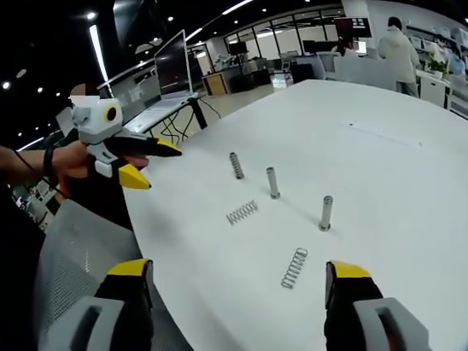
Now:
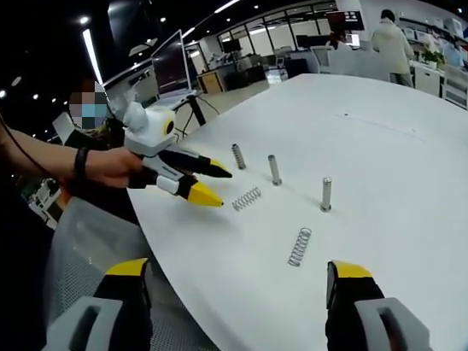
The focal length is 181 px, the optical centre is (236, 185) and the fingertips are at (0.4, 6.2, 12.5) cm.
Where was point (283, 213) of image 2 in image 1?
[279, 230]
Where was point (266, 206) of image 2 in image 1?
[262, 220]
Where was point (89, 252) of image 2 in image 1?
[80, 257]
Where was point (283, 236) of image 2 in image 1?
[278, 253]
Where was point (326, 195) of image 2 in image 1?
[326, 214]
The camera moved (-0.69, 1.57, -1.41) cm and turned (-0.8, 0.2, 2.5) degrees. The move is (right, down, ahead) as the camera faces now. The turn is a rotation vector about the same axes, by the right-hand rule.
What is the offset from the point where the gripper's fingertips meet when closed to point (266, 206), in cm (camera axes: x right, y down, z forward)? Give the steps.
Same point in image 1: (262, 220)
Lens distortion: too large to triangulate
Estimated depth ≈ 29.4 cm
Right of the camera = (x - centre x) * depth / focal length = (266 - 236) * 29.4 / 181 = 4.9 cm
Down from the camera = (y - centre y) * depth / focal length = (206 - 185) * 29.4 / 181 = 3.4 cm
Offset = (right, down, depth) - fingertips = (4.9, 3.4, 29.4) - (0.4, 6.2, 12.5) = (4.5, -2.8, 16.9) cm
If I closed now, would that point be between the fingertips? no
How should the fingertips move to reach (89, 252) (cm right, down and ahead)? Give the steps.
Same point in image 1: (80, 257)
Lens distortion: too large to triangulate
Estimated depth ≈ 21.0 cm
Right of the camera ≈ -24.3 cm
Down from the camera ≈ 11.0 cm
Offset = (right, down, depth) - fingertips = (-24.3, 11.0, 21.0) - (0.4, 6.2, 12.5) = (-24.7, 4.8, 8.5) cm
If I closed now, would that point be between the fingertips? no
